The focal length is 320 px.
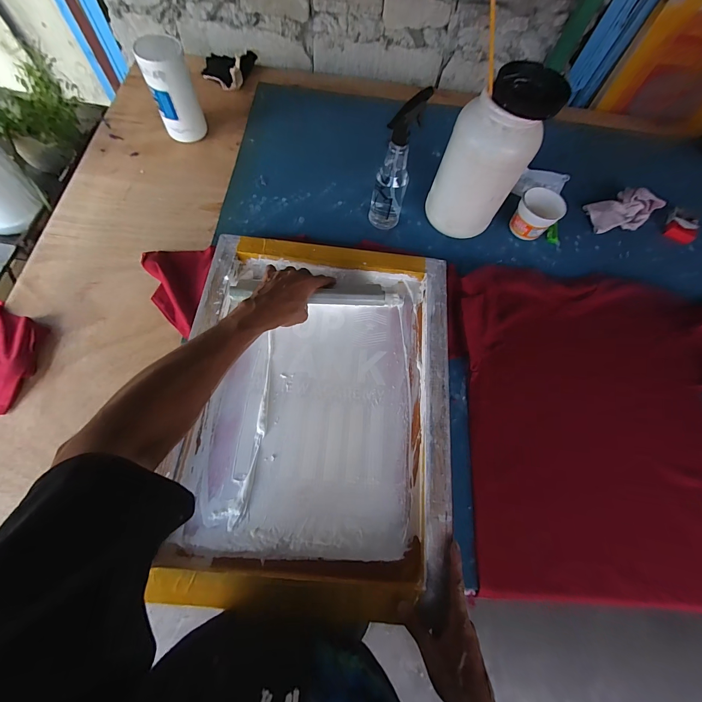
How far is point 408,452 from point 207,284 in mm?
475

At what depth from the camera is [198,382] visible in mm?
354

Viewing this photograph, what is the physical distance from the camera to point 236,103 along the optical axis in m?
0.85

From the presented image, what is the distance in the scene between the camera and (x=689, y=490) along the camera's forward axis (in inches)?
24.40

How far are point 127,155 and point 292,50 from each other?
0.62 meters

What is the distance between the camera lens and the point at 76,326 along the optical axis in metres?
0.59

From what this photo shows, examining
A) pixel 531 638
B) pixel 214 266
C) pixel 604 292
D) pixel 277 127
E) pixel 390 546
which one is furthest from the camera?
pixel 531 638

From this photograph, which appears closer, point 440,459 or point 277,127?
point 440,459

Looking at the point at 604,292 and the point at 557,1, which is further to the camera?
the point at 557,1

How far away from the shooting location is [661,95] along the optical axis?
96.1 centimetres

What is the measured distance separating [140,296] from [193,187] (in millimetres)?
294

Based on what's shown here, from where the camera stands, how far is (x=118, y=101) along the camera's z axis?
810mm

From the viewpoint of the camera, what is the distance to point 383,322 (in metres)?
0.63

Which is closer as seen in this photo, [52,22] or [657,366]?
[657,366]

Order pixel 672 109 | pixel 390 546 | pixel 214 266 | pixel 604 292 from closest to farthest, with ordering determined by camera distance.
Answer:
pixel 390 546
pixel 214 266
pixel 604 292
pixel 672 109

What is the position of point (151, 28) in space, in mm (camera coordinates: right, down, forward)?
(-589, -954, 942)

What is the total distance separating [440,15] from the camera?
2.954 ft

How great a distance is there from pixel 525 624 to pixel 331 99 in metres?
1.97

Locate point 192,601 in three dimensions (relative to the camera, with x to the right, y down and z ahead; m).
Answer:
(-0.209, 0.331, 0.421)

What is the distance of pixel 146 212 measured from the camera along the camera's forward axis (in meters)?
0.70

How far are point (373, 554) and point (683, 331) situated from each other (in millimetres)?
777

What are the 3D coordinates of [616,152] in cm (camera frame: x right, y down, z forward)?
(69.6, -52.0, 83.6)

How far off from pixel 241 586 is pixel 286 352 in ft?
1.16
